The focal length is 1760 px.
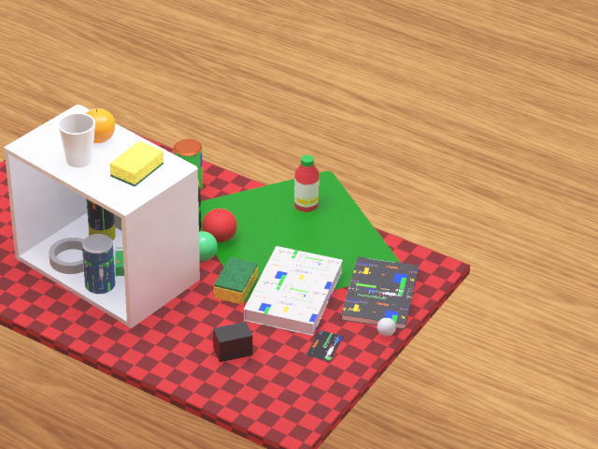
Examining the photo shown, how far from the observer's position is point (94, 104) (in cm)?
566.6

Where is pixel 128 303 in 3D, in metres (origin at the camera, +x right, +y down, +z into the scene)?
(-0.361, 0.167, 3.724)

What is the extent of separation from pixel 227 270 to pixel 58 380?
0.972 m

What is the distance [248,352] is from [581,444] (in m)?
1.189

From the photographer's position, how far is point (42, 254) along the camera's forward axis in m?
3.935

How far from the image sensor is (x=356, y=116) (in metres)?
5.640

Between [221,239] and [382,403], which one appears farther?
[382,403]

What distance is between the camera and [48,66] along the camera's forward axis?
5.834 metres

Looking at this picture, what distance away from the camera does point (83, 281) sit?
3866 mm

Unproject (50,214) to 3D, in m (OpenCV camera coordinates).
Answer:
(-0.558, -0.022, 3.958)

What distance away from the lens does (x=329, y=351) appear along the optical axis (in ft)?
12.197

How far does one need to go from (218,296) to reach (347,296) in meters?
0.281

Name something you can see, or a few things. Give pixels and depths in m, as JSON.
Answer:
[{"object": "cup", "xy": [78, 138], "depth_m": 3.646}]

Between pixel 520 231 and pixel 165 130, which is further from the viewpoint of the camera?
pixel 165 130

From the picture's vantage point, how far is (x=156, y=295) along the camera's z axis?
378.6cm

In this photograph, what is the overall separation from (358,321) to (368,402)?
0.850 metres

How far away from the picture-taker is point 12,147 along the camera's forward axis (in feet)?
12.327

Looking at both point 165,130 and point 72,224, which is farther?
point 165,130
